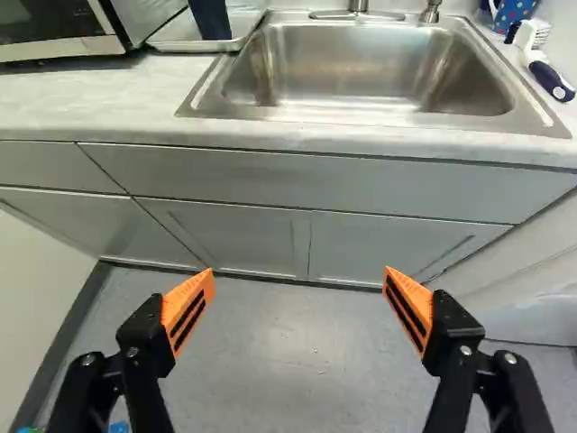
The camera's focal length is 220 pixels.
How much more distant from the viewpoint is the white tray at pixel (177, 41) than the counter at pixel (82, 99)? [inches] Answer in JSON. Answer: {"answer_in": 2.9}
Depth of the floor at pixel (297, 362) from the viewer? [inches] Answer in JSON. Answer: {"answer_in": 35.2}
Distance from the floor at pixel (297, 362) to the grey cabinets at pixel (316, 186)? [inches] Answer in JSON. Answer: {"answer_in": 31.6}
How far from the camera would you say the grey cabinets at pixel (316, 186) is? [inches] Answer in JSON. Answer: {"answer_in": 16.5}
